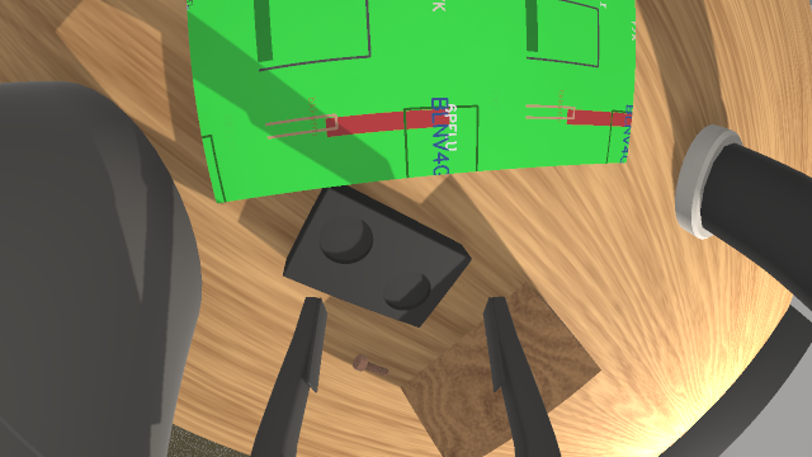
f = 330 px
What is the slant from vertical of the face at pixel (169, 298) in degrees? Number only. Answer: 5
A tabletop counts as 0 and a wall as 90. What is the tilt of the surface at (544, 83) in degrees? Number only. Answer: 0
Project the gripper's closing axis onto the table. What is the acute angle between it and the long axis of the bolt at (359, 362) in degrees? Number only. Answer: 39
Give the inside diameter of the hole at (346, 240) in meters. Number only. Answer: 0.02
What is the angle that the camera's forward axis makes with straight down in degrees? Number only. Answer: 28
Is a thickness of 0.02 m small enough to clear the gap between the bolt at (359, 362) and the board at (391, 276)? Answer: yes
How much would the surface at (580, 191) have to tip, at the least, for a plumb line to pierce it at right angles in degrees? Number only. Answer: 0
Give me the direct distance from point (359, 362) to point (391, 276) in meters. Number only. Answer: 0.07
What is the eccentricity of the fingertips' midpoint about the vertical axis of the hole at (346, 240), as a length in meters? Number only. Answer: 0.03
